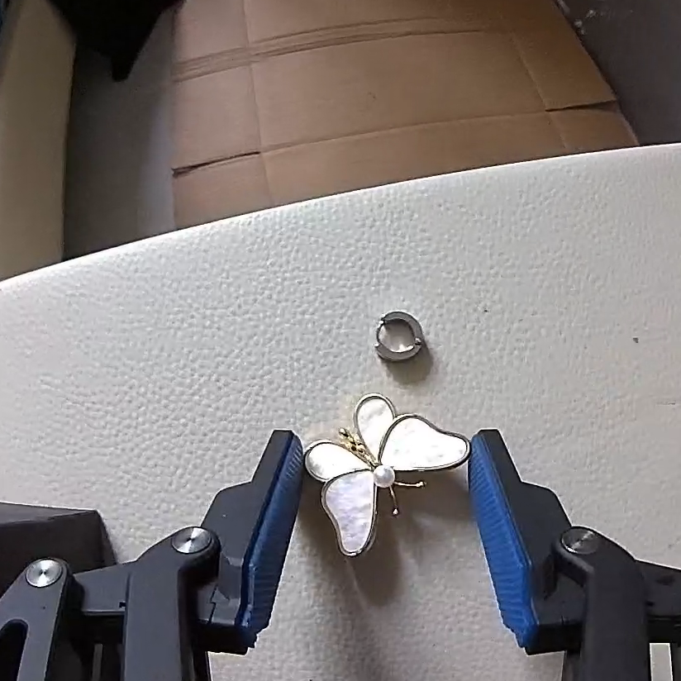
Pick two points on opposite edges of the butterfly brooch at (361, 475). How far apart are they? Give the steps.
True size ~ 3.4 cm
Endpoints: (324, 509), (425, 419)
Apparent size = sqrt((425 - 324)**2 + (509 - 419)**2) = 135 px
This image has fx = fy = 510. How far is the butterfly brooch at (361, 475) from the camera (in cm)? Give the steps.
Depth = focal length * true size / apparent size = 510 * 3.4 / 135 = 12.8 cm
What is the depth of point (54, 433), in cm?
12.3
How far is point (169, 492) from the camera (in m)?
0.121
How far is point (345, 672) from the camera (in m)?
0.110
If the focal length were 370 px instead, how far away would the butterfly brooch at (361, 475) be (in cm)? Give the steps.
Depth = focal length * true size / apparent size = 370 * 3.4 / 135 = 9.3 cm
